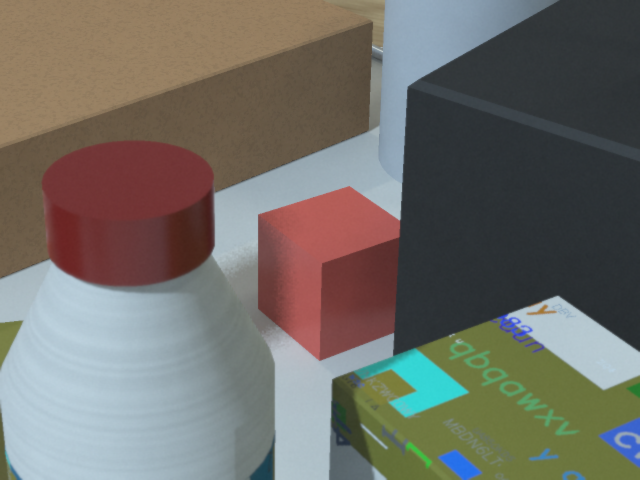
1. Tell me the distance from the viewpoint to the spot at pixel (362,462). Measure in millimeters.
About 308 mm.
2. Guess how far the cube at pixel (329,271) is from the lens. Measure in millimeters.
About 432 mm.
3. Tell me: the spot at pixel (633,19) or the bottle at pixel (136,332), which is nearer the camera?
The bottle at pixel (136,332).
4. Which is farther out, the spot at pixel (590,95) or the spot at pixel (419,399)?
The spot at pixel (590,95).
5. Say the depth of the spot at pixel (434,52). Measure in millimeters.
About 512 mm.
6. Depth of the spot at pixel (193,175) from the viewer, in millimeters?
About 260 mm.
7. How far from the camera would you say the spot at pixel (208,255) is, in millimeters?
About 261 mm.
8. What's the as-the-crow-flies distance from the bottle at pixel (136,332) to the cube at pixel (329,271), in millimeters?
About 180 mm.
